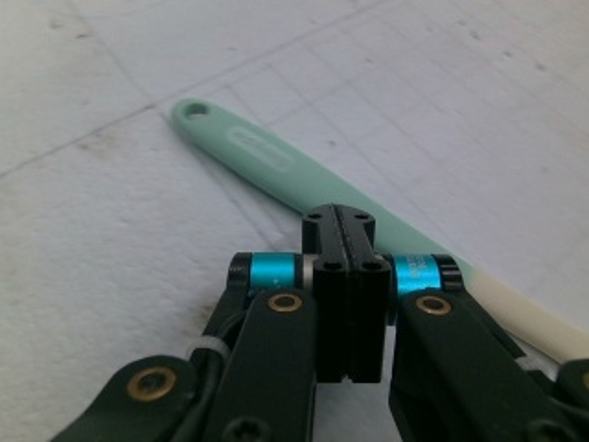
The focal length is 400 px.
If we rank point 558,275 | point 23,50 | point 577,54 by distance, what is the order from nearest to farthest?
point 558,275 → point 23,50 → point 577,54

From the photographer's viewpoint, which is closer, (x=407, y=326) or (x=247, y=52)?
(x=407, y=326)

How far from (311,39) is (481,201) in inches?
3.75

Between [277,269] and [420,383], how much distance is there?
0.034 metres

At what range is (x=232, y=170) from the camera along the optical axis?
131 mm

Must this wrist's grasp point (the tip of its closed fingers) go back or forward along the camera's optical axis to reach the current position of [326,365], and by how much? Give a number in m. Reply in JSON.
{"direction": "back", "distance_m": 0.035}

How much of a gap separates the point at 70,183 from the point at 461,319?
11.6 centimetres

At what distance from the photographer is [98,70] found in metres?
0.149

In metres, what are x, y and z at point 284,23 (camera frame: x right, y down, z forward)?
(-0.004, -0.085, 0.171)

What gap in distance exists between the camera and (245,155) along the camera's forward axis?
0.130 metres

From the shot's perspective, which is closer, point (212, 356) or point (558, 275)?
point (212, 356)

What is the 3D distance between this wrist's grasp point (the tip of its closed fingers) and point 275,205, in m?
0.024

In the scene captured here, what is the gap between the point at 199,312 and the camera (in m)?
0.107

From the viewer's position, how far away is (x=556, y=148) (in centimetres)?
14.7

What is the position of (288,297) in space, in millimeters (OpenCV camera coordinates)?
(-1, 14, 71)

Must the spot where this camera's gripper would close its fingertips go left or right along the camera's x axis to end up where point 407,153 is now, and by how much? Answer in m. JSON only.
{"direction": "right", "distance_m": 0.030}

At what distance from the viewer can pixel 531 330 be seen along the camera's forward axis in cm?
10.2

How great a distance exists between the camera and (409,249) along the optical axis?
4.07 inches

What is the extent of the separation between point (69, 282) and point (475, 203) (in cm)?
12.5

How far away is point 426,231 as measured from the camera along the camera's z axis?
0.125m

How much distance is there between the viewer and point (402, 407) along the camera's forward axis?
0.229 ft

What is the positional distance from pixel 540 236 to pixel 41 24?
0.659ft

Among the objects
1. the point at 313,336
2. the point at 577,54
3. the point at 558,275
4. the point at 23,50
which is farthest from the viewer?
the point at 577,54

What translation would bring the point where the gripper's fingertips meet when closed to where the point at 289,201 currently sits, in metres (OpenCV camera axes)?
(-0.012, -0.014, 0.011)

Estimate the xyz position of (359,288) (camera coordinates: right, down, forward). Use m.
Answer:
(0.012, 0.013, 0.074)

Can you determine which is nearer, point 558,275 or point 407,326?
point 407,326

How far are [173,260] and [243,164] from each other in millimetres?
38
